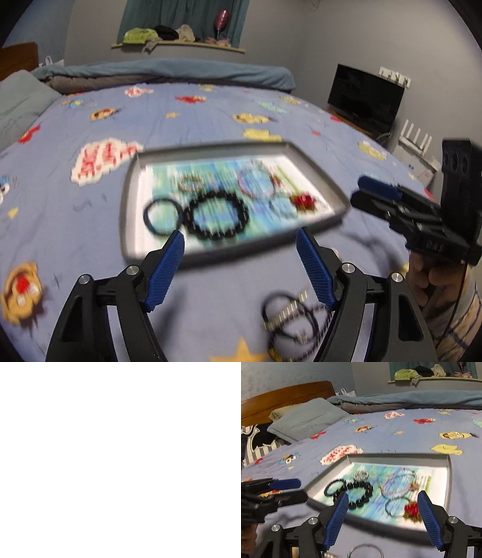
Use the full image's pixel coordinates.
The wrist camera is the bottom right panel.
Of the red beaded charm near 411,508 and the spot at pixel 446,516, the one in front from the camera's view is the spot at pixel 446,516.
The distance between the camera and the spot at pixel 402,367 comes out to 197.5 cm.
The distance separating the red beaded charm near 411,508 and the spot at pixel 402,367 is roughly 258.5 cm.
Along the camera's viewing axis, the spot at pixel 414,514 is 18.5 cm out.
